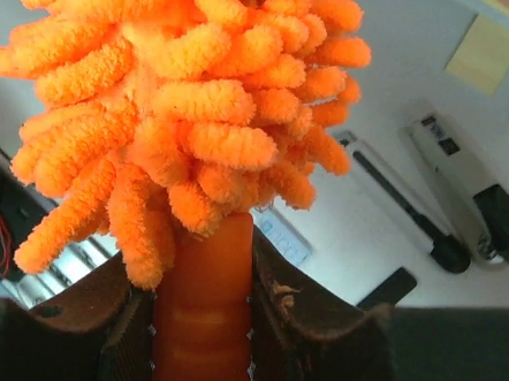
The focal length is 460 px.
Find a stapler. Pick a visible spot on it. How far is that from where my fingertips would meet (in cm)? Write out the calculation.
Where the fingertips would meet: at (204, 230), depth ~ 14.9 cm
Stapler: at (491, 223), depth ~ 37.1 cm
Ahead = object depth - fingertip depth = 37.1 - 14.9 = 22.2 cm
Right of the fingertips ~ 23.3 cm
Down from the fingertips ~ 2.1 cm
Straight-line distance = sqrt(ahead**2 + right**2 + down**2) = sqrt(22.2**2 + 23.3**2 + 2.1**2) = 32.3 cm
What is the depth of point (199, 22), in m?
0.094
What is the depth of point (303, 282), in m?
0.094
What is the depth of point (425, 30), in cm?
45.4
